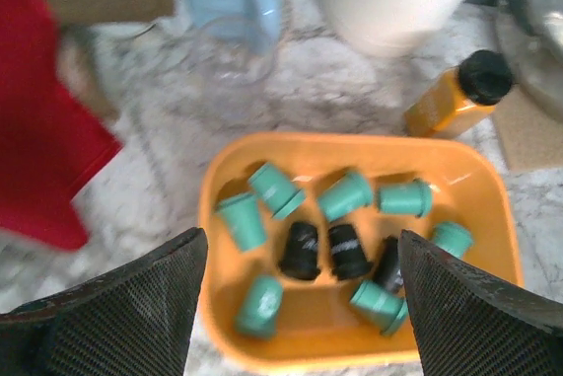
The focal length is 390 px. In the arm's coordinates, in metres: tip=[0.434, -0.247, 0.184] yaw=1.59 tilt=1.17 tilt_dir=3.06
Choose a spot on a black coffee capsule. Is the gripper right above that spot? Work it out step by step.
Black coffee capsule: at (348, 256)
Spot straight below the gripper: (247, 272)
Error right in the image ≈ 0.076 m
Error up in the image ≈ 0.011 m
Image right, in the arm's axes = (cos(yaw), sin(yaw)) = (cos(1.59), sin(1.59)) = (-0.019, 1.000)
Image up, in the arm's axes = (-sin(yaw), cos(yaw)) = (-1.000, -0.019)
Move = error right × image right + error up × image up = 0.076 × (-0.019, 1.000) + 0.011 × (-1.000, -0.019) = (-0.012, 0.076) m
Target = tip + move = (0.434, -0.247) + (-0.012, 0.076) = (0.422, -0.171) m
Distance to move = √((-0.012)² + 0.076²) = 0.077 m
Lined up (within 0.02 m)? 0.077 ≥ 0.02, so no
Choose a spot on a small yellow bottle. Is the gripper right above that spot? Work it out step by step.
Small yellow bottle: at (464, 96)
Spot straight below the gripper: (247, 272)
Error right in the image ≈ 0.159 m
Error up in the image ≈ 0.131 m
Image right, in the arm's axes = (cos(yaw), sin(yaw)) = (cos(1.59), sin(1.59)) = (-0.019, 1.000)
Image up, in the arm's axes = (-sin(yaw), cos(yaw)) = (-1.000, -0.019)
Move = error right × image right + error up × image up = 0.159 × (-0.019, 1.000) + 0.131 × (-1.000, -0.019) = (-0.134, 0.157) m
Target = tip + move = (0.434, -0.247) + (-0.134, 0.157) = (0.300, -0.090) m
Distance to move = √((-0.134)² + 0.157²) = 0.206 m
Lined up (within 0.02 m)? 0.206 ≥ 0.02, so no
